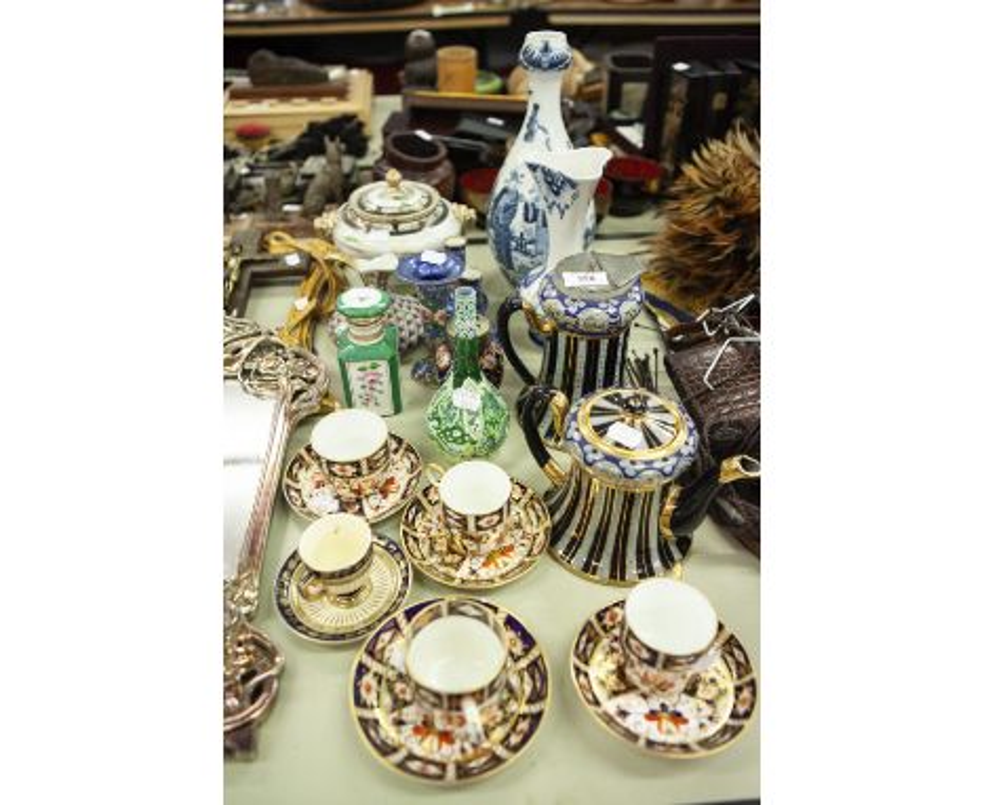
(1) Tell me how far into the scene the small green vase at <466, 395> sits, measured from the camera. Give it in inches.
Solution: The small green vase at <466, 395> sits about 37.2 in away.
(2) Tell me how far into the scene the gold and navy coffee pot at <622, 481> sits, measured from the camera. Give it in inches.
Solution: The gold and navy coffee pot at <622, 481> sits about 31.3 in away.
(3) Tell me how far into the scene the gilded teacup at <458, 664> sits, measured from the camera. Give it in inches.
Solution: The gilded teacup at <458, 664> sits about 29.8 in away.
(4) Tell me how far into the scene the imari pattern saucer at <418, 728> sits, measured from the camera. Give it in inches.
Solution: The imari pattern saucer at <418, 728> sits about 29.1 in away.
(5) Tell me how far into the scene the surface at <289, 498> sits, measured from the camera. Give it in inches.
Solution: The surface at <289, 498> sits about 36.4 in away.
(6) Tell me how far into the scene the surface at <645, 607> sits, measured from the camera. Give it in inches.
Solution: The surface at <645, 607> sits about 30.3 in away.
